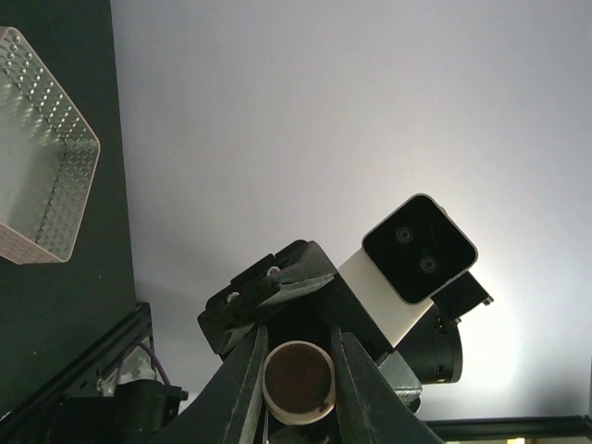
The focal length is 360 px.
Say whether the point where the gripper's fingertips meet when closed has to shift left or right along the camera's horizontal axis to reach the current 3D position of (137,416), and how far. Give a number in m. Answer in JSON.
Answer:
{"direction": "left", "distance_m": 0.176}

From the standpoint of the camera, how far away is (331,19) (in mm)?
670

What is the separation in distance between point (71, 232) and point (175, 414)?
242mm

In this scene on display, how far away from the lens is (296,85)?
0.683 metres

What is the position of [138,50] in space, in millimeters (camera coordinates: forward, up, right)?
(668, 324, -297)

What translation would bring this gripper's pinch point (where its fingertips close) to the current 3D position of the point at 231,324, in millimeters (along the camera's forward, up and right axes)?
(18, 2, -21)

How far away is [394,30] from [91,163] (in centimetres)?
56.7

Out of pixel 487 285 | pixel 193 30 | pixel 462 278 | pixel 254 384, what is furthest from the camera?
pixel 487 285

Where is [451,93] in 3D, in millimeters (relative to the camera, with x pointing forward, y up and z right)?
(683, 247, 292)

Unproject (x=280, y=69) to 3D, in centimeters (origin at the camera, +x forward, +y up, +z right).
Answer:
(68.0, 29.1, -3.2)

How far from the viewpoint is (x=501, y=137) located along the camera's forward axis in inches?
27.29

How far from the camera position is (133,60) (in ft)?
2.200

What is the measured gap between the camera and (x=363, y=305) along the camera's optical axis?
0.189 meters

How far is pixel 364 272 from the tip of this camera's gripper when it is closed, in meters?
0.097

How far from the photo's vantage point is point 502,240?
0.721 metres

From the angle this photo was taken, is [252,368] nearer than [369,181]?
Yes

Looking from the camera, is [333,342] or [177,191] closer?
[333,342]

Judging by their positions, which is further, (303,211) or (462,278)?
(303,211)

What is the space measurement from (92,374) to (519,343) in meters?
0.795

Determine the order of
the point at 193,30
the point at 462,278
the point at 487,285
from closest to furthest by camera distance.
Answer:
1. the point at 462,278
2. the point at 193,30
3. the point at 487,285

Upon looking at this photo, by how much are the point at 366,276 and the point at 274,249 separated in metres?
0.542

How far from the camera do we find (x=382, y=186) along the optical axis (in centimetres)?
70.6

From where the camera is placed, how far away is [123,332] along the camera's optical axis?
0.618 m

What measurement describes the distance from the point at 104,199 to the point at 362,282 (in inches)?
20.58

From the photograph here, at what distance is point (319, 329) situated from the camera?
0.170 meters

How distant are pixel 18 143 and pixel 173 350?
50.0 cm

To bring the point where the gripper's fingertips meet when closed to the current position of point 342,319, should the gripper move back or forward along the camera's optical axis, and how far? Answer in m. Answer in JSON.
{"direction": "forward", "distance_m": 0.074}
